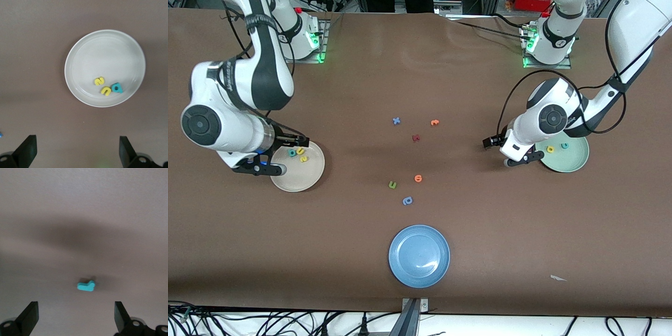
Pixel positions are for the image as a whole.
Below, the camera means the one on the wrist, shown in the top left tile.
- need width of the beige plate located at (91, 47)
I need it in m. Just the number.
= 0.198
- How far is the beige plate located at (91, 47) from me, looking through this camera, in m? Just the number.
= 0.335
